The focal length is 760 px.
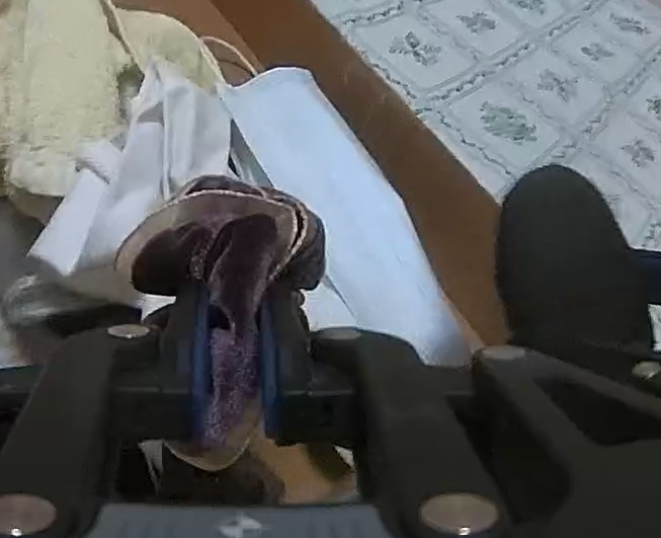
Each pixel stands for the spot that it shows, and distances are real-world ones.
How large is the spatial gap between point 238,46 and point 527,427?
1.335ft

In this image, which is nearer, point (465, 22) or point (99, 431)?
point (99, 431)

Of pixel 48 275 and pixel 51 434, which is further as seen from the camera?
pixel 48 275

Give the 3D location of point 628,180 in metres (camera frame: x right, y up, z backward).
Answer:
(0.222, 0.057, -0.532)

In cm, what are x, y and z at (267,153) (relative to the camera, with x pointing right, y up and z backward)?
(-2.9, 5.3, -34.8)

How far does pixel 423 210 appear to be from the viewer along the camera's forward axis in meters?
0.376

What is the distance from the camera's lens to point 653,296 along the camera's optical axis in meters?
0.239

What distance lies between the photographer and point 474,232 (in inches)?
13.90

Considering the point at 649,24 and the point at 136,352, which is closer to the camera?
the point at 136,352

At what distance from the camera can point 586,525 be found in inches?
2.47

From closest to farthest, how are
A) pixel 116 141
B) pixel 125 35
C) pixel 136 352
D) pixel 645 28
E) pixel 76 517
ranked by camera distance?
pixel 76 517
pixel 136 352
pixel 116 141
pixel 125 35
pixel 645 28

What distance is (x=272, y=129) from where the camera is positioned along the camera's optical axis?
357 millimetres

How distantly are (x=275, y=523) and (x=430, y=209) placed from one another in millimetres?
315

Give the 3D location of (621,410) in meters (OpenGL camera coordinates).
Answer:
(0.035, -0.018, -0.085)

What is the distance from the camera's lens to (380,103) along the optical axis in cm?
37.5

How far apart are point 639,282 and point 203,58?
255mm

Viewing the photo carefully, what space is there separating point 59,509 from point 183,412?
0.037m

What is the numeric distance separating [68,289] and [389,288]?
0.132 m

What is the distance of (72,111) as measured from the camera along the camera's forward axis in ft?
0.943

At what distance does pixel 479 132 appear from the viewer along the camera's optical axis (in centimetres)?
49.8

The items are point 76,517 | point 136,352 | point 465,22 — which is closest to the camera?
point 76,517

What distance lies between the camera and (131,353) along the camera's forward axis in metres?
0.102

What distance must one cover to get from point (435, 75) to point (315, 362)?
0.447 metres
